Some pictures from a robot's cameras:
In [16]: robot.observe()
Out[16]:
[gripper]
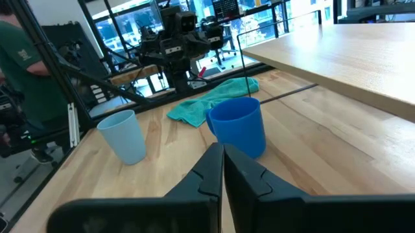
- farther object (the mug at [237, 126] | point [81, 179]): point [81, 179]
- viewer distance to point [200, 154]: 42.2 cm
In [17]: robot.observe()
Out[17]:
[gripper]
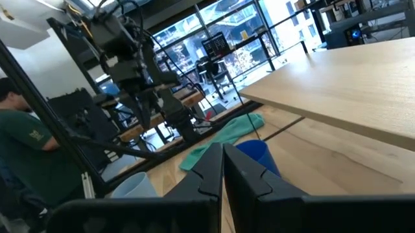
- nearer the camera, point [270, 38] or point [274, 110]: point [274, 110]
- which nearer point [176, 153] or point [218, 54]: point [176, 153]
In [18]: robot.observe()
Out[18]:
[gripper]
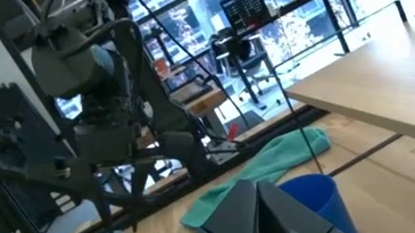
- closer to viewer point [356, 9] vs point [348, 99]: point [348, 99]
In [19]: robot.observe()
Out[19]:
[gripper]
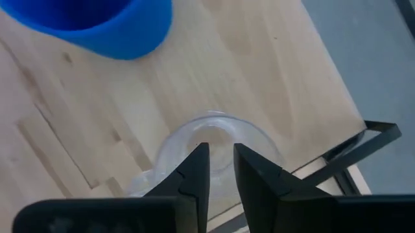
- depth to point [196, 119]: 19.8 cm
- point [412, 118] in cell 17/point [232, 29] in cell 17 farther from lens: point [232, 29] in cell 17
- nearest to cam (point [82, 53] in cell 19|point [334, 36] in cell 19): point [82, 53] in cell 19
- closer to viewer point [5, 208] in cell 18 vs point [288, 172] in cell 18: point [288, 172] in cell 18
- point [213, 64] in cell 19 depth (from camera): 19.6 cm
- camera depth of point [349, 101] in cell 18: 33.6 cm
